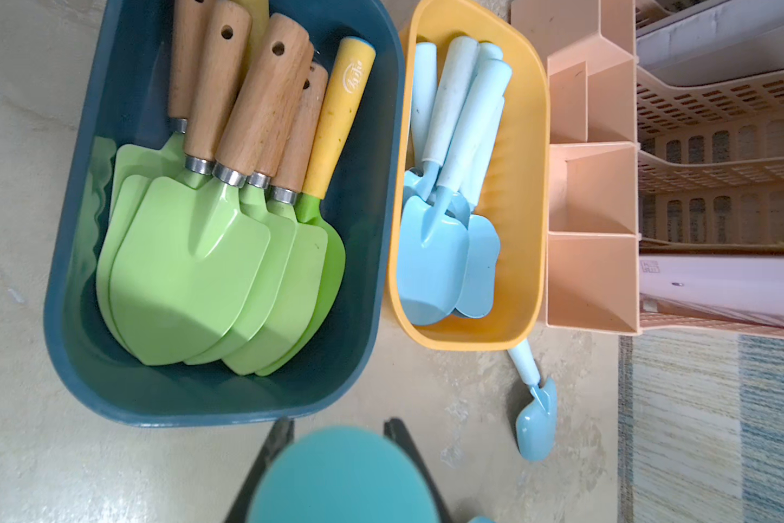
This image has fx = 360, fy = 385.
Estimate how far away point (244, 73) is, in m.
0.211
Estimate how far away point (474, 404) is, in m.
0.351
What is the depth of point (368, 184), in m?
0.249
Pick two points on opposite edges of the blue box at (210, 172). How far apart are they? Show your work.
Actual size: about 16.4 cm
Opposite edges: (73, 153), (392, 198)
Size in the image = sqrt((392 - 73)^2 + (198 - 153)^2) = 322 px
